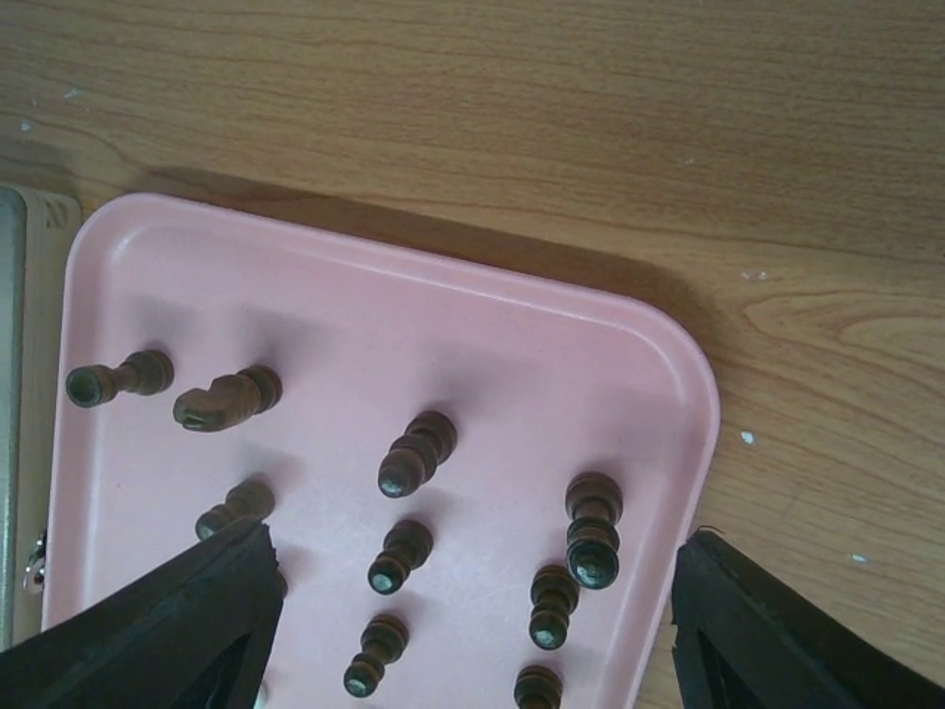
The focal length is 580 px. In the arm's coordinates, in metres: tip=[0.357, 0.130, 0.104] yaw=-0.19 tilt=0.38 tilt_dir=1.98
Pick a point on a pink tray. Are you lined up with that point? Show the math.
Pink tray: at (558, 380)
Where the gripper would land: (543, 423)
Error right in the picture ≈ 0.004 m
Error up in the picture ≈ 0.014 m
Picture right, in the arm's axes = (cos(yaw), sin(yaw)) = (cos(-0.19), sin(-0.19)) = (0.982, -0.189)
Picture up, in the arm's axes = (-sin(yaw), cos(yaw)) = (0.189, 0.982)
Move = error right × picture right + error up × picture up = 0.004 × (0.982, -0.189) + 0.014 × (0.189, 0.982) = (0.007, 0.013) m
Goal = tip + move = (0.357, 0.130) + (0.007, 0.013) = (0.364, 0.143) m
Distance to move = √(0.007² + 0.013²) = 0.015 m
Lined up (within 0.02 m)? 0.015 < 0.02, so yes
